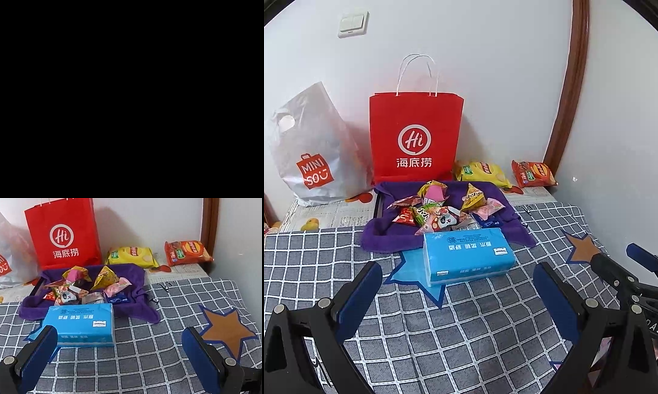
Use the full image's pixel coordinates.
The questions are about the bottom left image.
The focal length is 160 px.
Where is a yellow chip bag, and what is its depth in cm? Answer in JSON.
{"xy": [132, 256], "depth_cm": 56.9}
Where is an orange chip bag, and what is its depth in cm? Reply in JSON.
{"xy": [188, 252], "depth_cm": 57.6}
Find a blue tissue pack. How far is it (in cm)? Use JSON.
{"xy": [80, 324], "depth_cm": 30.6}
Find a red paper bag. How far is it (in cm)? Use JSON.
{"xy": [64, 231], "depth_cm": 47.7}
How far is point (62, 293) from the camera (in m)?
0.37
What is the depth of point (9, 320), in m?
0.38
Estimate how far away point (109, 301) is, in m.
0.41
